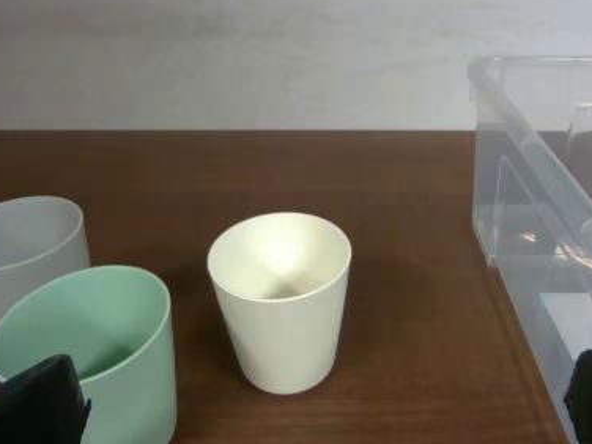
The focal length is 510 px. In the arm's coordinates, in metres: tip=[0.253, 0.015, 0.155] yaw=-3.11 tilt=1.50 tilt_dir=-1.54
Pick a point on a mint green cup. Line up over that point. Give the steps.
Mint green cup: at (95, 317)
Spot straight below the gripper: below the picture
Error right in the picture ≈ -0.126 m
Error up in the picture ≈ 0.136 m
Picture right, in the arm's axes = (cos(yaw), sin(yaw)) = (cos(-3.11), sin(-3.11)) = (-1.000, -0.032)
Picture up, in the arm's axes = (-sin(yaw), cos(yaw)) = (0.032, -1.000)
Move = error right × picture right + error up × picture up = -0.126 × (-1.000, -0.032) + 0.136 × (0.032, -1.000) = (0.130, -0.132) m
New position = tip + move = (0.253, 0.015) + (0.130, -0.132) = (0.383, -0.117) m
Length of the move = √(0.130² + (-0.132)²) = 0.185 m
Already lined up (within 0.02 m)? 0.185 ≥ 0.02, so no
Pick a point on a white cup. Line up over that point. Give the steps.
White cup: at (279, 255)
Spot straight below the gripper: below the picture
Error right in the picture ≈ -0.032 m
Error up in the picture ≈ 0.190 m
Picture right, in the arm's axes = (cos(yaw), sin(yaw)) = (cos(-3.11), sin(-3.11)) = (-1.000, -0.032)
Picture up, in the arm's axes = (-sin(yaw), cos(yaw)) = (0.032, -1.000)
Move = error right × picture right + error up × picture up = -0.032 × (-1.000, -0.032) + 0.190 × (0.032, -1.000) = (0.038, -0.189) m
New position = tip + move = (0.253, 0.015) + (0.038, -0.189) = (0.291, -0.174) m
Length of the move = √(0.038² + (-0.189)²) = 0.193 m
Already lined up (within 0.02 m)? 0.193 ≥ 0.02, so no
